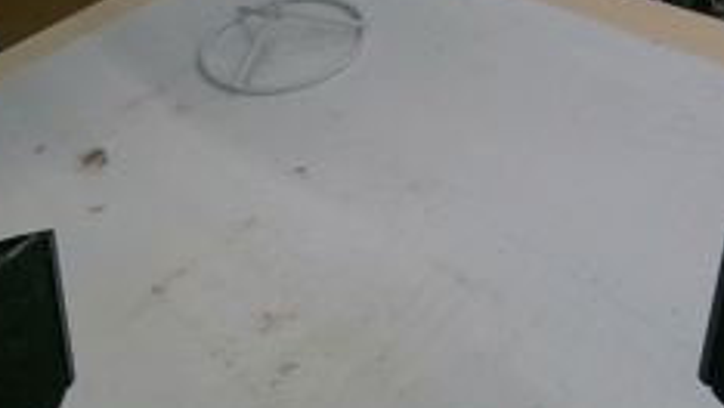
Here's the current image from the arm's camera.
[request] how much farther is the surface at (116,63) compared to the surface at (44,217)
[cm]
[reply] 12.6 centimeters
[request] How far is the surface at (4,273) from where the picture was taken in cm?
[reply] 7.0 centimeters
[request] Work out how far the surface at (38,214) is from the camera's viewpoint. [cm]
[reply] 43.1 centimeters
[request] How much distance separates the camera from the surface at (437,109) in cm?
[reply] 45.4 centimeters
